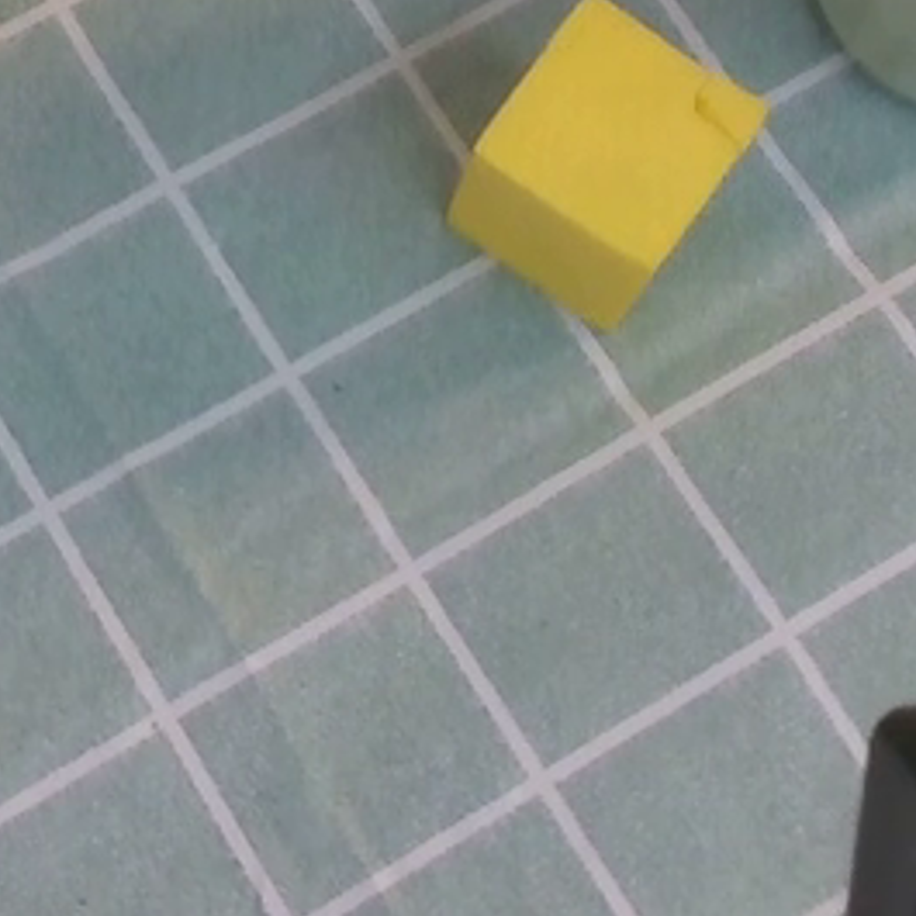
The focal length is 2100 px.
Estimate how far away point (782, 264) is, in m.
0.366
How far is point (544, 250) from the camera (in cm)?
34.6
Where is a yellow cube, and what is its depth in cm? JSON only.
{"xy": [620, 136], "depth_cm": 33.4}
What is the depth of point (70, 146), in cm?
36.8
